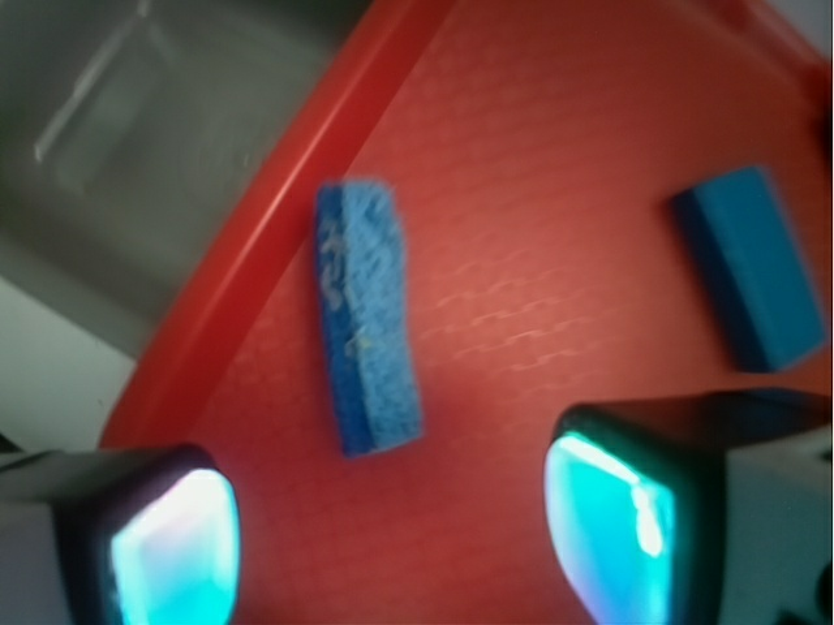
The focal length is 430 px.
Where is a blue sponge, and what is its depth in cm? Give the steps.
Location: (360, 246)
Opposite edges: (353, 183), (379, 450)
Size in pixels = sqrt((379 - 353)^2 + (450 - 183)^2) = 268 px
Actual size: about 6.8 cm
Depth = focal length * actual size / size in pixels = 430 * 6.8 / 268 = 10.9 cm
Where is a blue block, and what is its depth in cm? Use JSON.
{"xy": [731, 218], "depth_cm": 12.6}
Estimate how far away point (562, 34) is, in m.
0.15
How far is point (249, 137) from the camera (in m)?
0.15
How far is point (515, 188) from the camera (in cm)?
14.1
